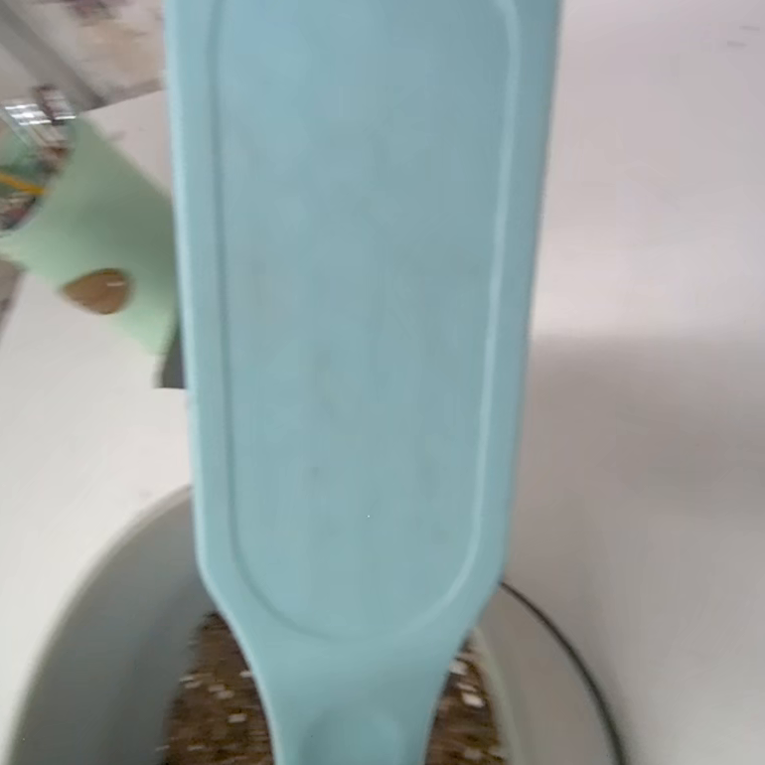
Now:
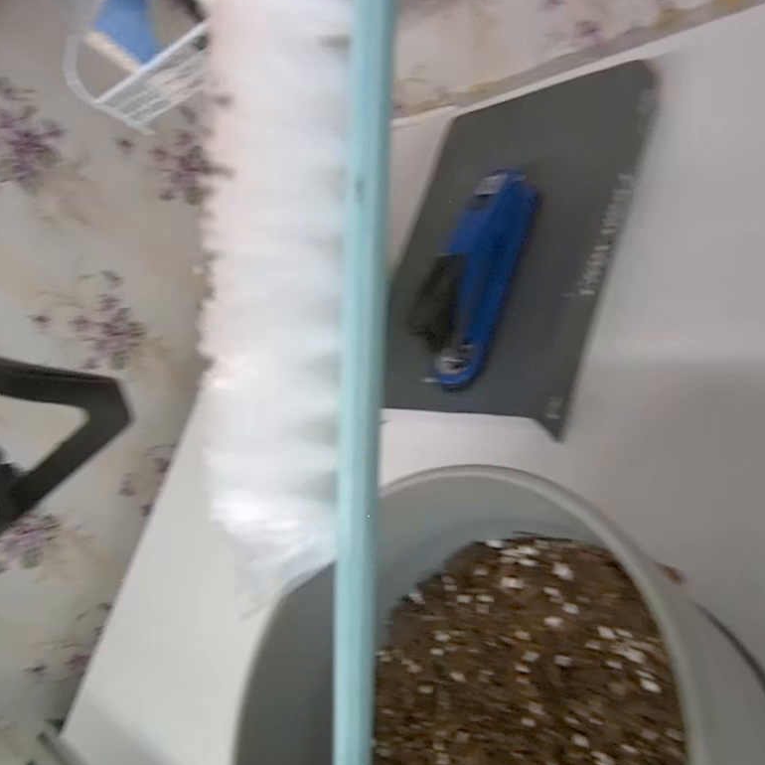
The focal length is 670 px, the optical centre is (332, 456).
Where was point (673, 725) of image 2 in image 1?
[495, 742]
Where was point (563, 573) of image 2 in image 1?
hidden
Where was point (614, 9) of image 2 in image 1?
out of view
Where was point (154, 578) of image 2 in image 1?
out of view
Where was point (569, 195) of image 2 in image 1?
hidden
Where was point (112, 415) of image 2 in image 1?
moved
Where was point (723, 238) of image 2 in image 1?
hidden
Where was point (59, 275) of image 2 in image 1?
out of view
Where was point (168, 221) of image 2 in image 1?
out of view
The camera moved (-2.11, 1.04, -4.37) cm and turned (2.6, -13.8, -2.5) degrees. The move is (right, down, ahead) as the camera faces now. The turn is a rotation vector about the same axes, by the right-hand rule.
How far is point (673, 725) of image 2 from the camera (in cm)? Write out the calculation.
Same point in image 1: (495, 742)
Lens distortion: small, but non-square pixels can throw off triangulation
Estimated depth ≈ 24.3 cm
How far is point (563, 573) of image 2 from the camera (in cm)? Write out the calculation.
Same point in image 1: hidden, so can't triangulate
Estimated depth ≈ 28.4 cm
